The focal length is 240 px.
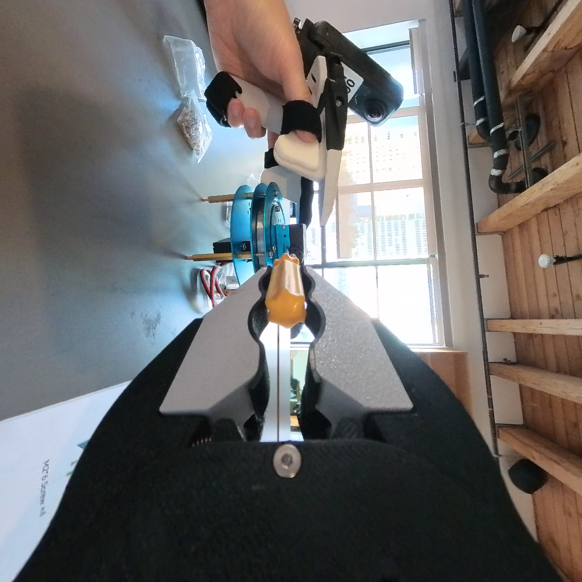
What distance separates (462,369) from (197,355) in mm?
3539

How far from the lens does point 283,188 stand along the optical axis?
0.875ft

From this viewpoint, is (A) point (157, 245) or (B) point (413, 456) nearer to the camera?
(B) point (413, 456)

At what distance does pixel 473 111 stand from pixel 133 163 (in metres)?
4.628

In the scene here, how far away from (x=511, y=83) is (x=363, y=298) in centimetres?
274.1

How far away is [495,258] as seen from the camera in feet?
10.115

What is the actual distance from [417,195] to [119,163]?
4.237m

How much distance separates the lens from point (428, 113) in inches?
139.69

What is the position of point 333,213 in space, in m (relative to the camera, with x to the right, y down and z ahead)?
(0.673, -1.220, 3.833)

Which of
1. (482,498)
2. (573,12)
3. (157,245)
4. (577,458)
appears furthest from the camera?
(577,458)

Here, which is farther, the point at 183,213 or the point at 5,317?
the point at 183,213

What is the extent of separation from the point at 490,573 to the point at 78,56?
235mm

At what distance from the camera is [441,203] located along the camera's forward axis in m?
3.298

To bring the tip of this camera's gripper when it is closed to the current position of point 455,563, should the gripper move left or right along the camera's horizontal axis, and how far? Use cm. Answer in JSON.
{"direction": "right", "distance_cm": 2.7}

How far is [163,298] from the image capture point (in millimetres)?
186

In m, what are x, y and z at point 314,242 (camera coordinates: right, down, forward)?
(0.368, -0.753, 3.828)

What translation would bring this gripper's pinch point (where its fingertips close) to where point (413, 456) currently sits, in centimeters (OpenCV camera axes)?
(2.7, 4.8, -10.2)

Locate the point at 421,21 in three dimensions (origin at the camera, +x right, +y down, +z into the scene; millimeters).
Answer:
(1953, -4018, 3647)

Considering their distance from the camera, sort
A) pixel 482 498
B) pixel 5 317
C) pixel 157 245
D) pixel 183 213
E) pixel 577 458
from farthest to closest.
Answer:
pixel 577 458 > pixel 183 213 > pixel 157 245 > pixel 5 317 > pixel 482 498

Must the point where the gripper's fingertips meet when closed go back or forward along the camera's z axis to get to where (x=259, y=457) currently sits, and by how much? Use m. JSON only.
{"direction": "back", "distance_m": 0.102}

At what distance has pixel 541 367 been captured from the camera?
2573mm

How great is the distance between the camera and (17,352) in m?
0.099

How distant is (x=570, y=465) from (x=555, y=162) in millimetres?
2737

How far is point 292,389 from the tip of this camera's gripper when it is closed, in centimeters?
314.5

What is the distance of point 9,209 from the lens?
9.8 cm

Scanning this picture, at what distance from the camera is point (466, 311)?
121.02 inches

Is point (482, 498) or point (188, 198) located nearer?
point (482, 498)
